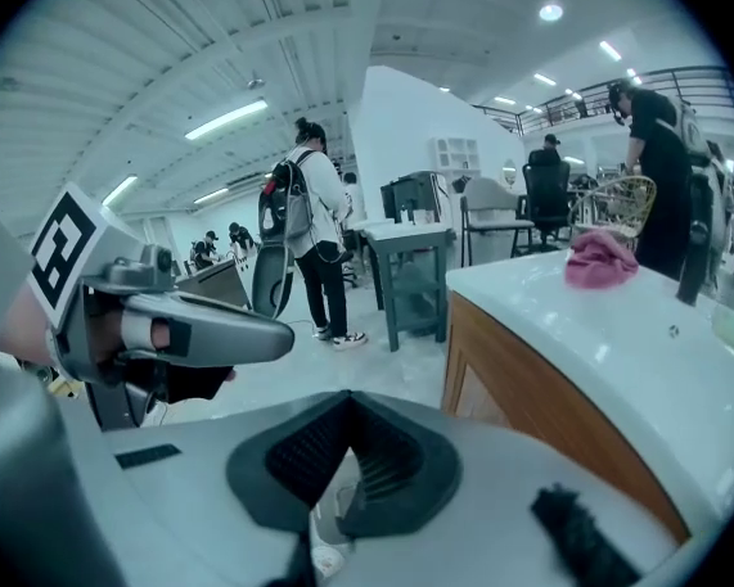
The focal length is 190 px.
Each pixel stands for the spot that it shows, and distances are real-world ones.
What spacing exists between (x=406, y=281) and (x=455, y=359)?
34.65 inches

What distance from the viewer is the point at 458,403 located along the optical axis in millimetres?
372

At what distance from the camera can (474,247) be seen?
2358 mm

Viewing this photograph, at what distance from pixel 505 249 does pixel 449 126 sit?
273.0 cm

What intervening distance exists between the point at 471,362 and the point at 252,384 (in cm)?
137.8

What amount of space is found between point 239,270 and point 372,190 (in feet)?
8.618

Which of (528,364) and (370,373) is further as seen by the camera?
(370,373)

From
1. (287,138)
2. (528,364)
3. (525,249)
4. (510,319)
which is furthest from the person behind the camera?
(287,138)

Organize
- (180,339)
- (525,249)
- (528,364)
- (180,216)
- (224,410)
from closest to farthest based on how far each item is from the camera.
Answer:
(180,339) → (528,364) → (224,410) → (525,249) → (180,216)

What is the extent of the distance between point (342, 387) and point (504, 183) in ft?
16.028

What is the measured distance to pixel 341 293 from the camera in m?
1.292

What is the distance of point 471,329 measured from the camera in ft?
0.941

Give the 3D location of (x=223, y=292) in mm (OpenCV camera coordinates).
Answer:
(-1588, -18, 1821)

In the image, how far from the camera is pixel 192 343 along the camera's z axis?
79 mm

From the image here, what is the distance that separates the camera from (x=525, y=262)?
1.071 ft

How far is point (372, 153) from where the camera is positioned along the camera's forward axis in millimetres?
2554

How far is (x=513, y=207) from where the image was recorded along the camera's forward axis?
1.219 metres

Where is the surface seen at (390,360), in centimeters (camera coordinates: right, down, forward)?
(15.2, 43.2, 121.1)

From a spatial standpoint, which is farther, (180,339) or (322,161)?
(322,161)

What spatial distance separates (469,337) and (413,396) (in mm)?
798

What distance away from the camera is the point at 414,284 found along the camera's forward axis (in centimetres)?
114.8

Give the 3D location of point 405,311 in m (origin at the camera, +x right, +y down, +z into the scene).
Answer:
(0.277, 0.129, 1.373)

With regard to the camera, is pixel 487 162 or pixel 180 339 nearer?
pixel 180 339
